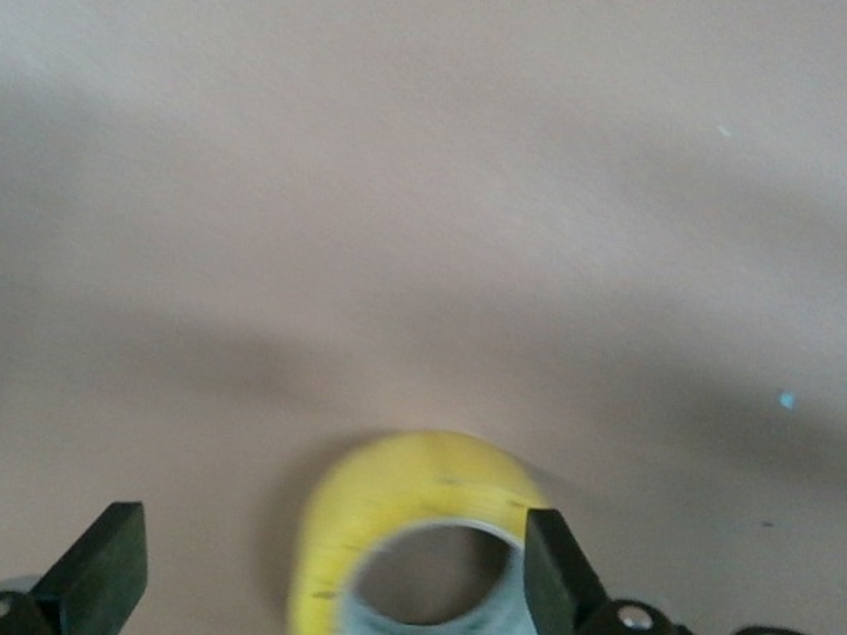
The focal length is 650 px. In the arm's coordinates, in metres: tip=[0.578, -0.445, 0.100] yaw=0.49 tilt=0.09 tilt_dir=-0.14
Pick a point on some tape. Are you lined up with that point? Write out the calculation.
Tape: pixel (402, 484)
Where the gripper would land: (334, 413)
Error right in the image ~ 0.024 m
Error up in the image ~ -0.014 m
Image right, in the arm's axes = (cos(yaw), sin(yaw)) = (cos(0.49), sin(0.49)) = (0.882, 0.471)
Image up, in the arm's axes = (-sin(yaw), cos(yaw)) = (-0.471, 0.882)
Move = error right * image right + error up * image up = 0.024 * (0.882, 0.471) + (-0.014) * (-0.471, 0.882) = (0.028, -0.001) m
Goal = tip + move = (0.578, -0.445) + (0.028, -0.001) = (0.606, -0.446) m
Length of the move = sqrt(0.028**2 + (-0.001)**2) = 0.028 m
Lined up (within 0.02 m)? 0.028 >= 0.02, so no
